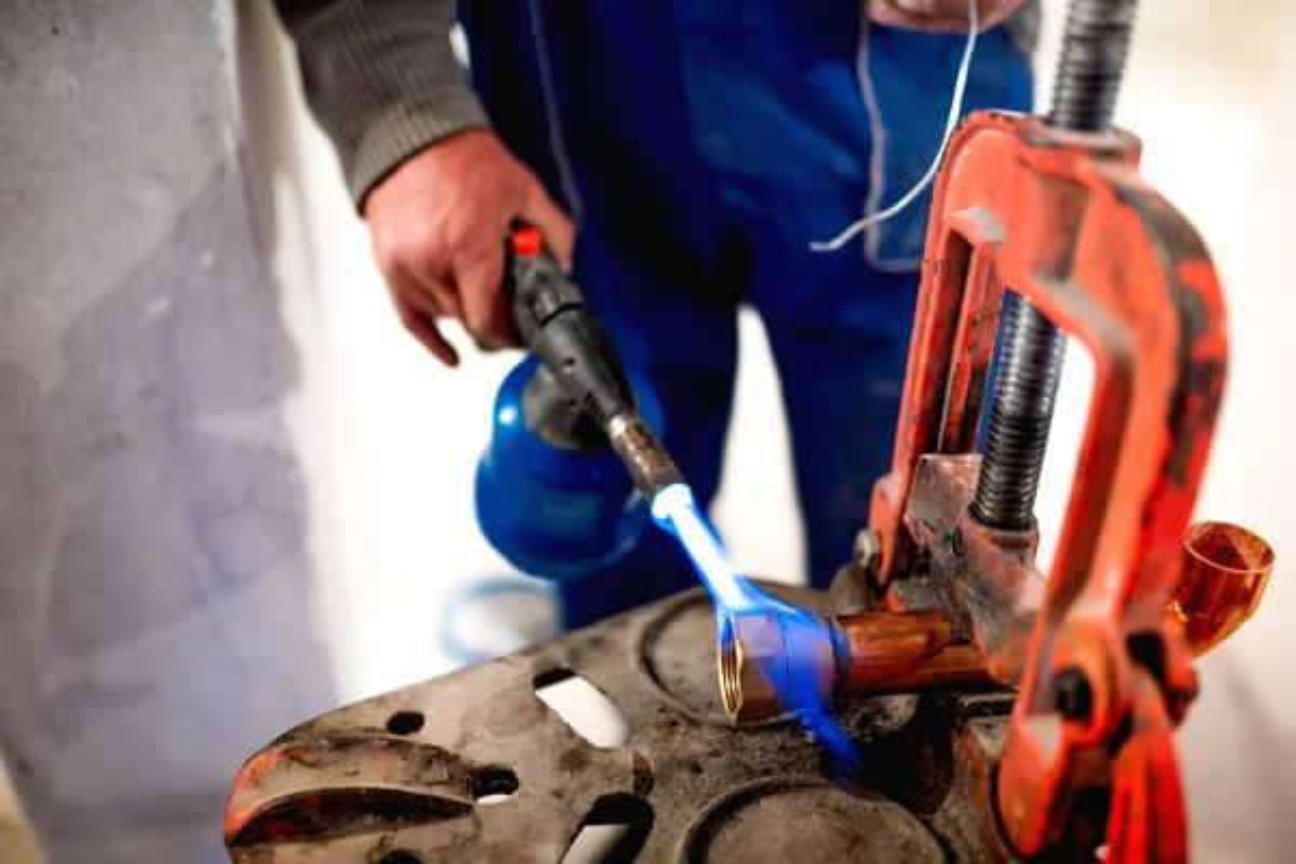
Query: Which one is farther, camera-wise: the copper fitting located at 834,659 or the blue gas canister?
Result: The blue gas canister
Query: What's the z-distance of the blowtorch nozzle from the camera? Report lengths in mm. Roughly is fine.
Result: 718 millimeters
Query: Find the distance between pixel 828,292 and the camera. Report lengths in mm. Roughly is fine.
Result: 898 millimeters
